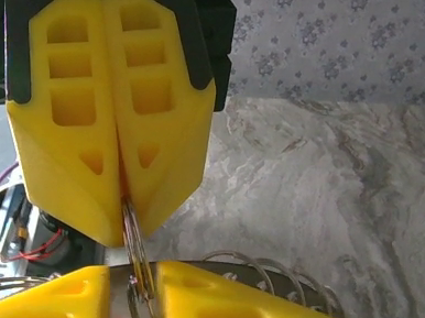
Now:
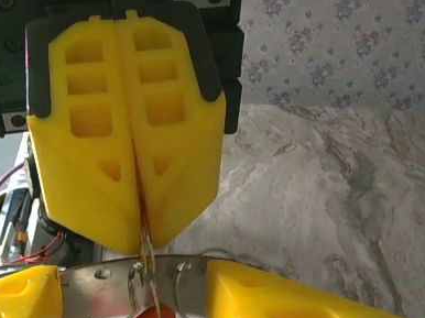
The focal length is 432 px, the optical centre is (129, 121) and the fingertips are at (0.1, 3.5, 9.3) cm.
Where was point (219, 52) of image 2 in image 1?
[210, 27]
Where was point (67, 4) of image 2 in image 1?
out of view
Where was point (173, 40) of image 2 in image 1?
[162, 19]
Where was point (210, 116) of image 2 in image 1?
[199, 104]
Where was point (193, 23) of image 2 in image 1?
[184, 1]
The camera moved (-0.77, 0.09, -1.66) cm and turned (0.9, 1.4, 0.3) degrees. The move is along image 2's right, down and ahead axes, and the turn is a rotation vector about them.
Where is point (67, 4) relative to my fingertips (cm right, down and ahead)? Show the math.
In image 1: out of view, so can't triangulate
Depth ≈ 14.3 cm
Right of the camera = (x - centre x) * depth / focal length = (67 - 129) * 14.3 / 432 = -2.1 cm
Down from the camera = (y - centre y) * depth / focal length = (4 - 121) * 14.3 / 432 = -3.9 cm
Offset = (right, down, depth) - fingertips = (-2.1, -3.9, 14.3) - (0.1, 3.5, 9.3) = (-2.2, -7.4, 5.0) cm
Is that point where the fingertips would close? no
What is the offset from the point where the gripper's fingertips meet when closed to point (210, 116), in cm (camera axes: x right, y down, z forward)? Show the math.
In image 1: (199, 104)
Lens distortion: small
Corrected for the turn = (199, 104) rotated by (-0.9, -1.4, -0.3) degrees = (188, 111)
Disparity in x = 188 - 210 = -22 px
Pixels from centre = 188 - 129 = 59 px
Depth = (focal length * move right - pixels from centre * move ahead) / disparity = (432 * (-0.77) - 59 * (-1.66)) / (-22) = (-332.64 - (-97.94)) / (-22) = -234.7 / (-22) = 10.7 cm
Right of the camera = (x - centre x) * depth / focal length = (210 - 129) * 10.7 / 432 = 2.0 cm
Down from the camera = (y - centre y) * depth / focal length = (116 - 121) * 10.7 / 432 = -0.1 cm
Offset = (right, down, depth) - fingertips = (2.0, -0.1, 10.7) - (0.1, 3.5, 9.3) = (1.9, -3.6, 1.4) cm
Is that point where the fingertips would close? no
